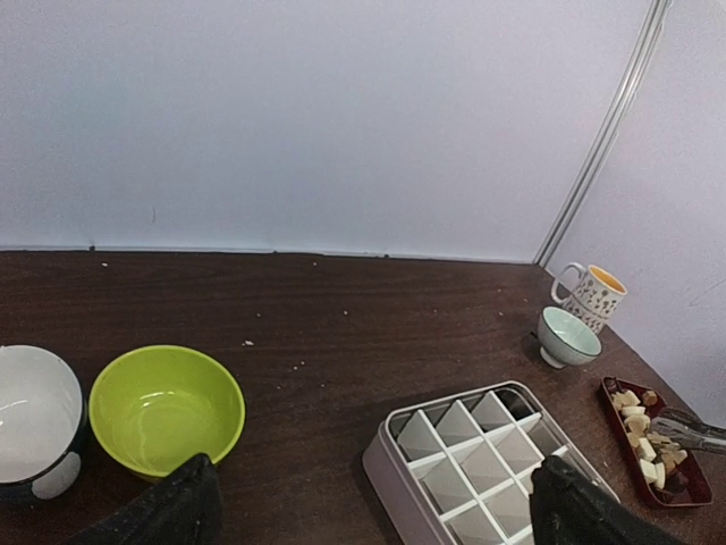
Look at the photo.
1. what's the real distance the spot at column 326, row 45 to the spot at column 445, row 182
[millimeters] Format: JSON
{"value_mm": 319}
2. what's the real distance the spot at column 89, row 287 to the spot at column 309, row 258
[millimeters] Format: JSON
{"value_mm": 310}
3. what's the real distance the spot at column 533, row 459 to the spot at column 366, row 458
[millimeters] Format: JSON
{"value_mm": 150}
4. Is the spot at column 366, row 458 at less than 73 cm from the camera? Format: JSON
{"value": true}
